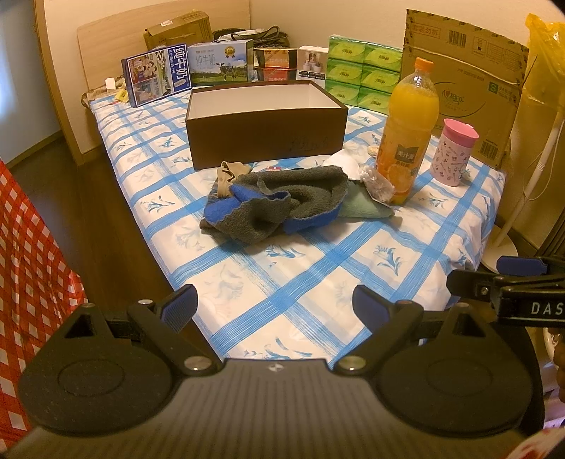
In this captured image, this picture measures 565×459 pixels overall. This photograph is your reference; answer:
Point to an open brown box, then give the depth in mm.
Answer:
[265, 141], 529 mm

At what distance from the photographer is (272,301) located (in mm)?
326

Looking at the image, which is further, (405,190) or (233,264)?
(405,190)

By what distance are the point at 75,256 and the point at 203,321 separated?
45.36 inches

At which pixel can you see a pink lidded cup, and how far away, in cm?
(454, 152), 46.6 cm

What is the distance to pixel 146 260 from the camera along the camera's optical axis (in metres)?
1.027

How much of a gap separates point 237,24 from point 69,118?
57.09 inches

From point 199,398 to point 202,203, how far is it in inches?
17.30

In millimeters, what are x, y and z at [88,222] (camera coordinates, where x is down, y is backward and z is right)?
(-7, -1185, -1031)

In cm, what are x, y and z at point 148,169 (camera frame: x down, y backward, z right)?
(-12.5, -55.0, -29.5)

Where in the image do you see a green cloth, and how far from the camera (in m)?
(364, 207), 0.417 m

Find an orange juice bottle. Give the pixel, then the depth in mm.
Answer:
[406, 134], 370 mm

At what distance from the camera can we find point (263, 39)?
1.437 metres

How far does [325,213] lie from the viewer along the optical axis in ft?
1.190

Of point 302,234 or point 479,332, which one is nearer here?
point 479,332

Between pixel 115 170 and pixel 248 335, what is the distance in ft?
1.830

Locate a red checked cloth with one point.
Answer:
(28, 254)

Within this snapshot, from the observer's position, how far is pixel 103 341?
0.057m

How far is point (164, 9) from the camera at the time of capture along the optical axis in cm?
121.8

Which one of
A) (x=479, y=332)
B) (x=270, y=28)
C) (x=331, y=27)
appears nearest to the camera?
(x=479, y=332)

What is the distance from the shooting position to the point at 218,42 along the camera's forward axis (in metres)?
0.953

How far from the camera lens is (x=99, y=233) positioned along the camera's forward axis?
1130mm
